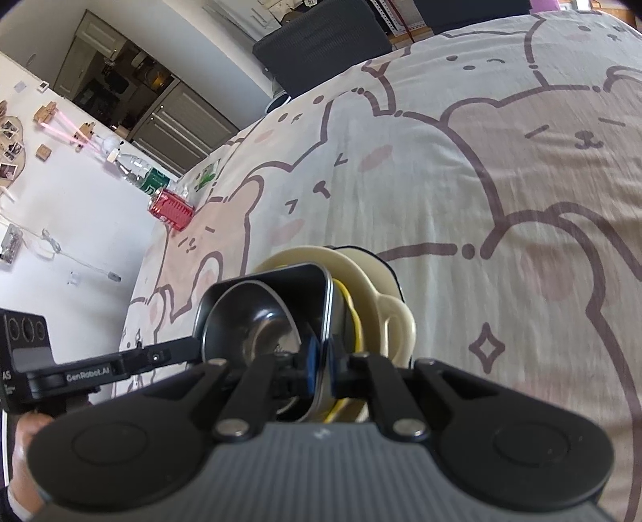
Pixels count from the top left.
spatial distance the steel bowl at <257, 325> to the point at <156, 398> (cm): 14.6
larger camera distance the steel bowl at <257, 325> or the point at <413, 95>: point at <413, 95>
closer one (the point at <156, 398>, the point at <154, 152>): point at <156, 398>
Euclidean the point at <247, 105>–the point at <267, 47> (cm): 153.4
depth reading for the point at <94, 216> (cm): 92.6
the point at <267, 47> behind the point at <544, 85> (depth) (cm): 48.9
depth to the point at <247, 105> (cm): 205.5
